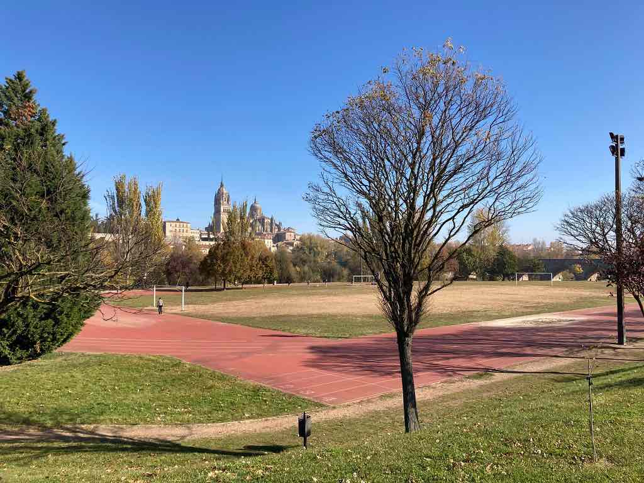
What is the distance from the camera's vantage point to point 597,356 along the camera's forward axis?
18.6 meters

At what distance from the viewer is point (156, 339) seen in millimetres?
25172

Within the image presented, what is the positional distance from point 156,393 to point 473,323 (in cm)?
2328

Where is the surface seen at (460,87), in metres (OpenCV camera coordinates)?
(2.78, -3.08, 9.34)

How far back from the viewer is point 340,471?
6.45m

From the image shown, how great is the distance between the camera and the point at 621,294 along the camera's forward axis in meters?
19.5

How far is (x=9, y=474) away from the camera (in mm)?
7516

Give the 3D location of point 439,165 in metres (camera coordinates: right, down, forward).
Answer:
(2.39, -1.54, 9.48)

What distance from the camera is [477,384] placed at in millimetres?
14828

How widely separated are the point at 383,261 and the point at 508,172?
3.13 meters

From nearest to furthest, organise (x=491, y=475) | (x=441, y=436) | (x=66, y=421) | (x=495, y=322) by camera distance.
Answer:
(x=491, y=475) → (x=441, y=436) → (x=66, y=421) → (x=495, y=322)

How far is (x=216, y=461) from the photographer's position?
27.1 ft

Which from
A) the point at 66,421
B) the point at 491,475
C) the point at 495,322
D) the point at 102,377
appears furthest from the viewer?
the point at 495,322

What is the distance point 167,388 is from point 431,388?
8.23 metres

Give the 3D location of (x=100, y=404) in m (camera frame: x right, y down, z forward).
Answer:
(-6.15, 4.52, 12.96)

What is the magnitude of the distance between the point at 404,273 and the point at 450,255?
3.27 ft

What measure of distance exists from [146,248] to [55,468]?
4.75 meters

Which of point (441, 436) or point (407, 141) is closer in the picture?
point (441, 436)

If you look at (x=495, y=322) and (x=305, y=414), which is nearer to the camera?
(x=305, y=414)

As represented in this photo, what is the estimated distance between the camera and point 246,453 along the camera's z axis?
933 centimetres

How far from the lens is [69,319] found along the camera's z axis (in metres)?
17.9

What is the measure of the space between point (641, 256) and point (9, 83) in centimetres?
2168

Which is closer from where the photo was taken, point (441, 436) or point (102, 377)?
point (441, 436)
